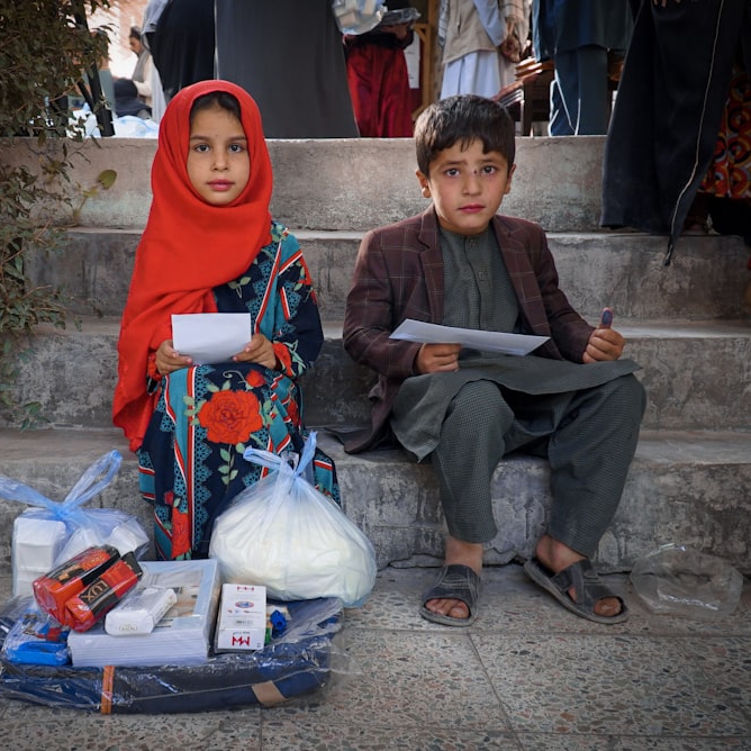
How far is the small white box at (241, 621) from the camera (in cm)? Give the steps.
Edge pixels: (241, 584), (241, 651)
True span ≈ 14.1 cm
Span in pixels = 651 - 584 = 67 px
Focal length ≈ 890 px
Distance = focal length · true span / span in pixels = 890 · 14.1 / 67 = 187.3 cm
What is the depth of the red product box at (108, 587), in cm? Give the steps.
Edge pixels: (67, 625), (139, 564)
True span ≈ 19.3 cm
Span in pixels = √((139 - 67)² + (625 - 564)²) = 94 px
Distance = focal length · true span / span in pixels = 890 · 19.3 / 94 = 182.7 cm
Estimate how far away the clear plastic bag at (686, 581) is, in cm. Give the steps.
Edge pixels: (630, 574), (741, 590)
True span ≈ 29.3 cm
Span in pixels = √((741 - 630)² + (590 - 574)²) = 112 px
Distance = focal length · true span / span in pixels = 890 · 29.3 / 112 = 232.8 cm
